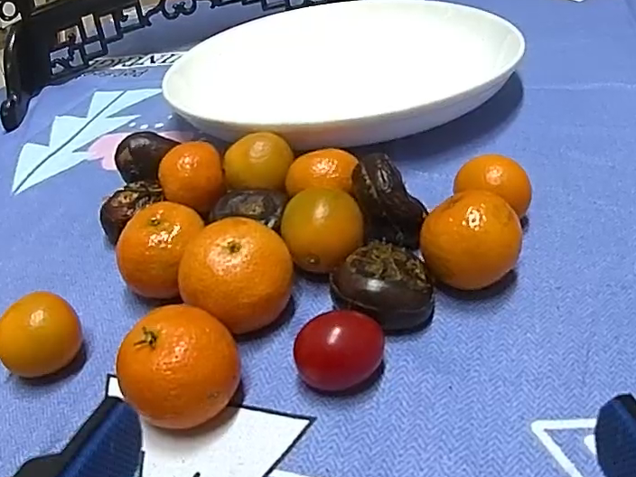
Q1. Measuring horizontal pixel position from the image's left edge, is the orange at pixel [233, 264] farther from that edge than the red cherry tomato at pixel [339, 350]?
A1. No.

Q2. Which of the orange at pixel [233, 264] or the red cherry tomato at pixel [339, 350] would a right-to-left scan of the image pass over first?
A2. The red cherry tomato.

